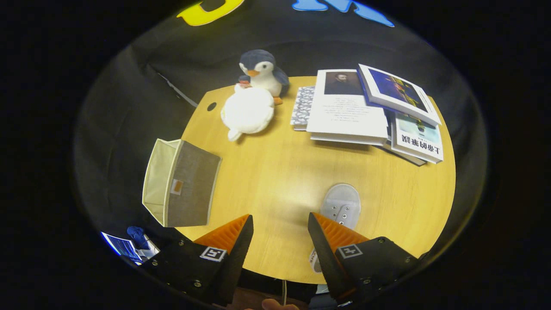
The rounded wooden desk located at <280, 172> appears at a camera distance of 13.5 in.
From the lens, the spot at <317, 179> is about 12.1 in away.
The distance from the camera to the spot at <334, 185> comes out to 11.1 in.
